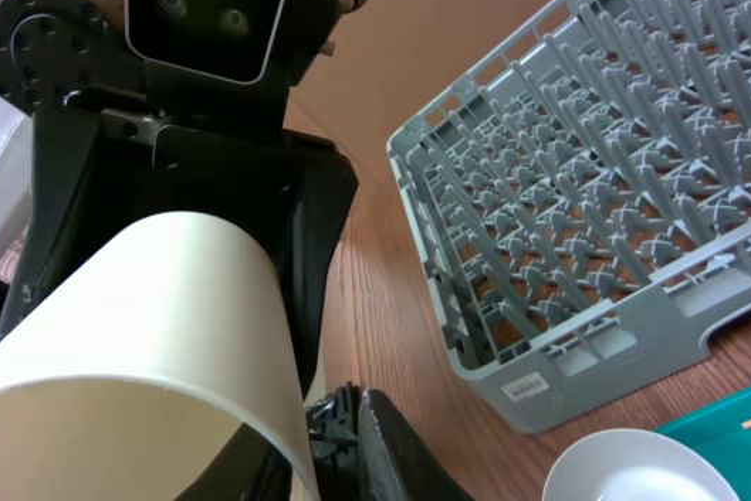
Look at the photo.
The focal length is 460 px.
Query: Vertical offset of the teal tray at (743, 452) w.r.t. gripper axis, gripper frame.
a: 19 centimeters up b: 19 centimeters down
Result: b
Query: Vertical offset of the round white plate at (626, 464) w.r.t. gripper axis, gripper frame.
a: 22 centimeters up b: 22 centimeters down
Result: b
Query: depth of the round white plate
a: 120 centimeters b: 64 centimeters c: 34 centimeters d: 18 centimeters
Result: c
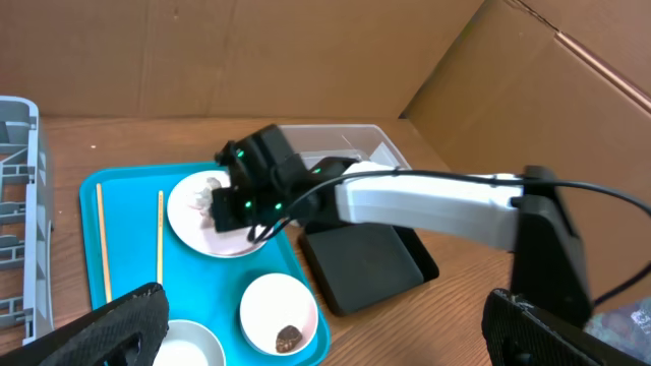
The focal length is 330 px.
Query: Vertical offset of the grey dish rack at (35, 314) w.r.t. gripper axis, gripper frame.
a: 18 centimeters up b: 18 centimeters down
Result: b
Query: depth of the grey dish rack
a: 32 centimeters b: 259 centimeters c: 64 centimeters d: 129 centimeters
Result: a
